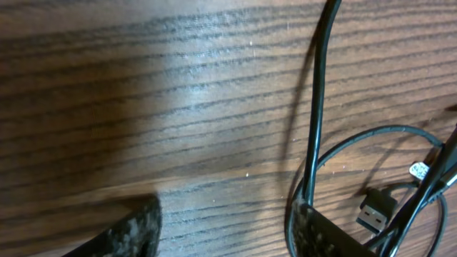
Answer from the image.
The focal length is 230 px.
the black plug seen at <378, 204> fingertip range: 10cm
